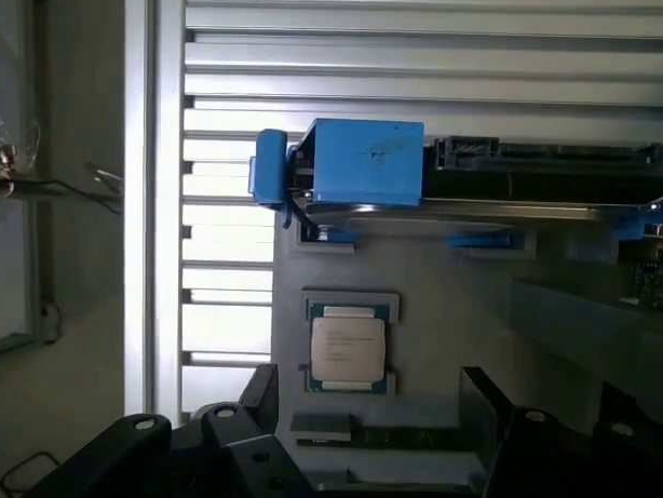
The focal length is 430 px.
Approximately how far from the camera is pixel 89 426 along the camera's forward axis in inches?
43.81

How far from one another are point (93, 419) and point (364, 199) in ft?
4.208

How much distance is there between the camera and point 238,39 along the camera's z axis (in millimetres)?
263

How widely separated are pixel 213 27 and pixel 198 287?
6.35 inches

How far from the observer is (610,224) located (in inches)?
5.18

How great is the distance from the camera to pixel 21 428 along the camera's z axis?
44.28 inches

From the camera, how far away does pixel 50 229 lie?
1.092 meters

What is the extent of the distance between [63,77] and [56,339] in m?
0.671

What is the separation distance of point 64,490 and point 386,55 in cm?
26.0

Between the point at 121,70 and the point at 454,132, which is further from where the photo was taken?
the point at 121,70

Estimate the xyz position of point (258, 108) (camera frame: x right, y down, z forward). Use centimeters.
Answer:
(-4.5, -8.7, 26.4)

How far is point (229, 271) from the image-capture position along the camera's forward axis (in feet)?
0.877

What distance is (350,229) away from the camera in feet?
0.815

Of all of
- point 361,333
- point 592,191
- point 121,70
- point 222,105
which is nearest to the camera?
point 592,191

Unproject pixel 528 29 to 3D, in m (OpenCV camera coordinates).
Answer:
(0.120, -0.133, 0.257)

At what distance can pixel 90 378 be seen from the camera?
110.6cm

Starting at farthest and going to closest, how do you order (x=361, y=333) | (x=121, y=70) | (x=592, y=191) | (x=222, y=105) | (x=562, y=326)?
(x=121, y=70), (x=222, y=105), (x=361, y=333), (x=562, y=326), (x=592, y=191)

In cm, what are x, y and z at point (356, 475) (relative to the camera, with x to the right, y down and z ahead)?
(1.6, 14.1, 26.0)

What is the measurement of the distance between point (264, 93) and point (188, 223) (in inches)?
3.67

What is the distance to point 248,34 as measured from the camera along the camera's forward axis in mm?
263

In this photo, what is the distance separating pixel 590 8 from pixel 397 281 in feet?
0.663

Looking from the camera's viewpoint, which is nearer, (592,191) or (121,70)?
(592,191)

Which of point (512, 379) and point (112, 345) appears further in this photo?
point (112, 345)
